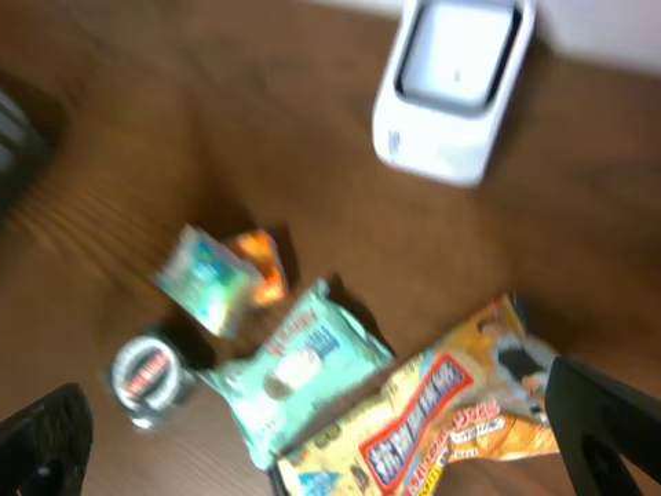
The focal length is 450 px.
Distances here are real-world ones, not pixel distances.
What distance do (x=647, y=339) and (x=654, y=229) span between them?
80 mm

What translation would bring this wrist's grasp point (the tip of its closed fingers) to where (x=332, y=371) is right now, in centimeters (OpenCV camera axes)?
(0.7, 5.1, 21.7)

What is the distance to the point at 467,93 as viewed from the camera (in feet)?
1.02

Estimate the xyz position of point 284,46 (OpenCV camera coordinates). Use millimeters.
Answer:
(-46, -202, 443)

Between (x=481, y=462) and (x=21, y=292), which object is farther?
(x=21, y=292)

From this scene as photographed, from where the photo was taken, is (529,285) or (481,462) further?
(529,285)

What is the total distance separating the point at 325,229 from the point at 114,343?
0.21 m

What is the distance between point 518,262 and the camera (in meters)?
0.34

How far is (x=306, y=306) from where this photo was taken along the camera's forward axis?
332mm

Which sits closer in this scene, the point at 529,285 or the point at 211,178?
the point at 529,285

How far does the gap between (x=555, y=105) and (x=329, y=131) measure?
187 millimetres

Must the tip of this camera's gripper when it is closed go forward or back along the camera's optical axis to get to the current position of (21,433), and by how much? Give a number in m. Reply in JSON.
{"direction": "back", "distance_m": 0.024}

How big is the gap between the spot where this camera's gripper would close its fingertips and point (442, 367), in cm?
18.9

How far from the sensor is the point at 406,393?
0.28 metres

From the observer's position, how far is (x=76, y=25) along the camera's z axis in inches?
20.17

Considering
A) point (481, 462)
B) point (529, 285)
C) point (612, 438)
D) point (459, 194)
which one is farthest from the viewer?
point (459, 194)

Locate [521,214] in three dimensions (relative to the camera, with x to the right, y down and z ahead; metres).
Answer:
(0.147, -0.026, 0.353)

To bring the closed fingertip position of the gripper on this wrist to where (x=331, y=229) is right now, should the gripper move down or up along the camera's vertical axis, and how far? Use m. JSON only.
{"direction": "up", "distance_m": 0.050}

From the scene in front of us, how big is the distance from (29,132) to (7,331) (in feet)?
0.65

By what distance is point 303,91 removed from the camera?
42.3 centimetres

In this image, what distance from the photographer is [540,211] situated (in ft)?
1.15

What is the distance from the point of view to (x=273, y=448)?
0.30m

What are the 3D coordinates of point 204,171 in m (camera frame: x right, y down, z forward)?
(-0.120, -0.073, 0.418)

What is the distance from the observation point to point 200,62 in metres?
0.46

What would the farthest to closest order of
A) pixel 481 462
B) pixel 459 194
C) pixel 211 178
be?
pixel 211 178, pixel 459 194, pixel 481 462

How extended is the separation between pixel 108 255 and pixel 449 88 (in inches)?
13.05

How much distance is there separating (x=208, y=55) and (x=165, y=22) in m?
0.08
